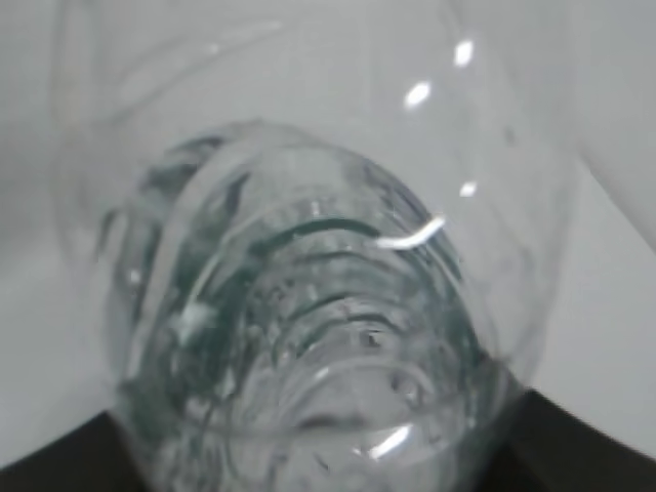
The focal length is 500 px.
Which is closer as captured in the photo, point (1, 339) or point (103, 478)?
point (103, 478)

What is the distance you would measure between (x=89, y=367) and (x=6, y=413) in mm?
30

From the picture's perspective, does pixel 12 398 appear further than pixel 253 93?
No

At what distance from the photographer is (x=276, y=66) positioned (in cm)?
31.4

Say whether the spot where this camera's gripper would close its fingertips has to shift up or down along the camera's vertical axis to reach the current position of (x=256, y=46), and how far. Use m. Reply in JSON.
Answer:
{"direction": "up", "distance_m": 0.137}

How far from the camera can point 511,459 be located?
0.066 m

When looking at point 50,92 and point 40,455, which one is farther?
point 50,92

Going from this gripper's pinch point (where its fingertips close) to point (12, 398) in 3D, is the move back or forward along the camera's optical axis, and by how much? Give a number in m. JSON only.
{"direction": "forward", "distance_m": 0.058}

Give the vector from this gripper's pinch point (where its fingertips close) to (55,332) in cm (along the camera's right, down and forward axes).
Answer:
(-10.4, 1.5, 7.3)

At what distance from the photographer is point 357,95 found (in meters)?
0.336

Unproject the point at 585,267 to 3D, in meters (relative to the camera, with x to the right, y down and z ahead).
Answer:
(0.199, 0.030, 0.396)

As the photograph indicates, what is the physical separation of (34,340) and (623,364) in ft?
1.240

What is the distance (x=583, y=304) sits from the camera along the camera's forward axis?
1.235 feet

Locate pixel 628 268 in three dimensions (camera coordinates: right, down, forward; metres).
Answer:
(0.252, 0.034, 0.429)

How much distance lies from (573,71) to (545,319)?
0.205 metres

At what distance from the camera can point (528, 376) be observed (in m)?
0.318

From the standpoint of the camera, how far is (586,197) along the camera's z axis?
43.6 centimetres

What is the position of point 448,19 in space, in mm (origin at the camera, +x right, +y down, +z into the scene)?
(88, -155, 378)

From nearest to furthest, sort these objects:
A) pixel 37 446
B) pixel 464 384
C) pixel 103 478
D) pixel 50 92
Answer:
pixel 103 478 → pixel 464 384 → pixel 37 446 → pixel 50 92

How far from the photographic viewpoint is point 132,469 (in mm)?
62

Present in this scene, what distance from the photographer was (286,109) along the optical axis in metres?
0.308

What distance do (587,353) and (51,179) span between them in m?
0.349

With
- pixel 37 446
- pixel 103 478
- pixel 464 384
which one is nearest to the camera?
pixel 103 478

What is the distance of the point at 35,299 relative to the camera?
0.640 ft

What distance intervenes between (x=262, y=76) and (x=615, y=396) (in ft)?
1.056

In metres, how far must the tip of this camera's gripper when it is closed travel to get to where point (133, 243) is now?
0.143
